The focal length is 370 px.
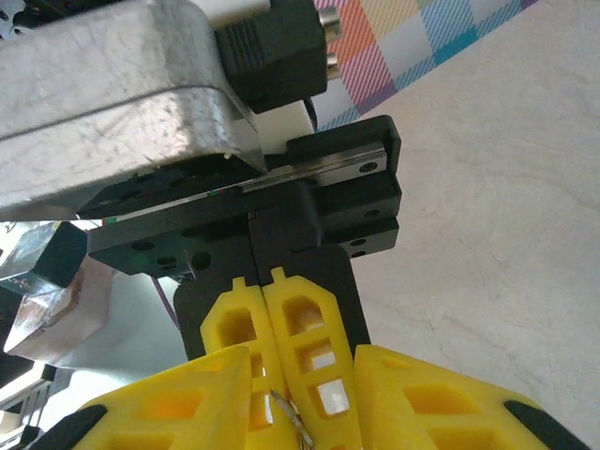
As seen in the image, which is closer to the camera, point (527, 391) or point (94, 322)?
point (527, 391)

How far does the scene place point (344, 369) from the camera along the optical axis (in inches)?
3.86

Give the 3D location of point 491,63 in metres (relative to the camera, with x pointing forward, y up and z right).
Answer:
(0.586, 0.262, 0.315)

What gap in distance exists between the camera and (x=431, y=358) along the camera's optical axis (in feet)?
1.245

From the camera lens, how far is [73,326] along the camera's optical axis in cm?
70.0

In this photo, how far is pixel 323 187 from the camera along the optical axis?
0.418 feet

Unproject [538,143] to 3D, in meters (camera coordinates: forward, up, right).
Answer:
(0.457, 0.103, 0.304)

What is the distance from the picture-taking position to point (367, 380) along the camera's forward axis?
0.078 m

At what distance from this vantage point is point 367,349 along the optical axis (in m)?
0.086

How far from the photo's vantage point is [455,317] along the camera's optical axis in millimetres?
390

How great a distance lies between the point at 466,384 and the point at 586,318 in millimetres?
352

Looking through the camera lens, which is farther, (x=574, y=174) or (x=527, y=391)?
(x=574, y=174)

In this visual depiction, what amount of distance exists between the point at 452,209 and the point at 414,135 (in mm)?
168

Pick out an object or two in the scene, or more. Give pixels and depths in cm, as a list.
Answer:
- key (294, 416): 9.7 cm

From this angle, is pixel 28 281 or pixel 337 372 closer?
pixel 337 372

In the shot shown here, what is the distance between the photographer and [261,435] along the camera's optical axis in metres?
0.099

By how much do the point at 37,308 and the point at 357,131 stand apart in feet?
2.740

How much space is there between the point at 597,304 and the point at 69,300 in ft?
2.560
